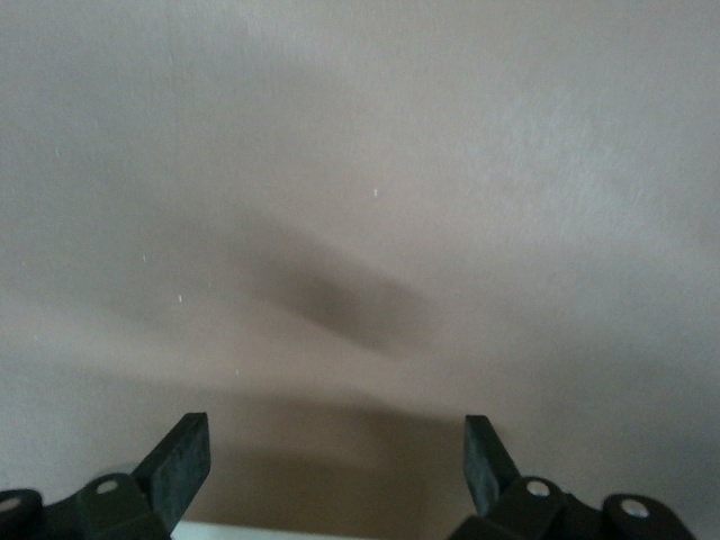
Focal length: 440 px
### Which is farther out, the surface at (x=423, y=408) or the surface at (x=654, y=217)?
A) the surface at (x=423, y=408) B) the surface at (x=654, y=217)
A

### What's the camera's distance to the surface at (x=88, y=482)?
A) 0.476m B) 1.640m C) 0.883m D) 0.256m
D

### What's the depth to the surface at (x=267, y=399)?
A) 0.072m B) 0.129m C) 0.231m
C

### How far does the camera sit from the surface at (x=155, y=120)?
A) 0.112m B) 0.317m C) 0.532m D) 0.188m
D

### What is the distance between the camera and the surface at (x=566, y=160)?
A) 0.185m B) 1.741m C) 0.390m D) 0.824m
A

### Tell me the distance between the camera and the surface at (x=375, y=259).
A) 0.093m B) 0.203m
B

